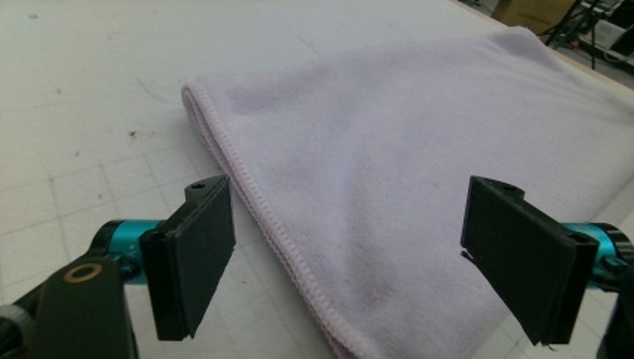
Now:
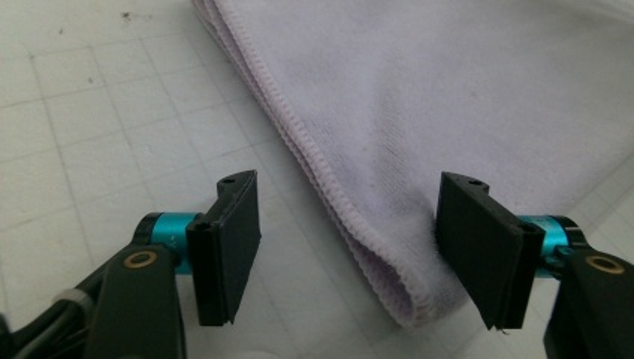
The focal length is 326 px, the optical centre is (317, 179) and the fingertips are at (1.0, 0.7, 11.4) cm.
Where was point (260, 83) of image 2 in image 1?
[247, 192]
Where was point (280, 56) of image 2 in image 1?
[264, 166]
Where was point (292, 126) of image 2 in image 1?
[275, 230]
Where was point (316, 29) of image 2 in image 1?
[294, 138]
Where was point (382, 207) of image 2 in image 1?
[356, 301]
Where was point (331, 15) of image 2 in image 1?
[306, 125]
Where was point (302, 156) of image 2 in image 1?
[284, 258]
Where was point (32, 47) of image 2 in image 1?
[52, 170]
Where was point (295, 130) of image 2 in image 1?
[277, 235]
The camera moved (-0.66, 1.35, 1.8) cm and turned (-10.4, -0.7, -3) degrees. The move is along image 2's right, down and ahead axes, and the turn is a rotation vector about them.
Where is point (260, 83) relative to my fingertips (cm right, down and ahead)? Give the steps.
Same point in image 1: (247, 192)
Lens distortion: small
Without the rotation = (247, 192) rotated by (10.4, 0.7, 3) degrees = (251, 129)
Disparity in y = 129 − 83 = 46 px
Pixels from centre = 129 − 179 = -50 px
Depth = (focal length × move down − pixels from centre × move ahead) / disparity = (326 × 1.35 − (-50) × 1.8) / 46 = (440.1 − (-90)) / 46 = 530.1 / 46 = 11.5 cm
Right of the camera = (x − centre x) × depth / focal length = (260 − 317) × 11.5 / 326 = -2.0 cm
Down from the camera = (y − centre y) × depth / focal length = (83 − 179) × 11.5 / 326 = -3.4 cm
Offset = (right, down, depth) − fingertips = (-2.0, -3.4, 11.5) − (1.0, 0.7, 11.4) = (-3.0, -4.1, 0.1) cm
Between the fingers? no
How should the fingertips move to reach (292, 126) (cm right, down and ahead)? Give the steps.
Same point in image 1: (275, 230)
Lens distortion: small
Without the rotation = (275, 230) rotated by (10.4, 0.7, 3) degrees = (278, 168)
Disparity in y = 168 − 126 = 42 px
Pixels from centre = 168 − 179 = -11 px
Depth = (focal length × move down − pixels from centre × move ahead) / disparity = (326 × 1.35 − (-11) × 1.8) / 42 = (440.1 − (-19.8)) / 42 = 459.9 / 42 = 10.9 cm
Right of the camera = (x − centre x) × depth / focal length = (292 − 317) × 10.9 / 326 = -0.8 cm
Down from the camera = (y − centre y) × depth / focal length = (126 − 179) × 10.9 / 326 = -1.8 cm
Offset = (right, down, depth) − fingertips = (-0.8, -1.8, 10.9) − (1.0, 0.7, 11.4) = (-1.8, -2.5, -0.5) cm
Between the fingers? no
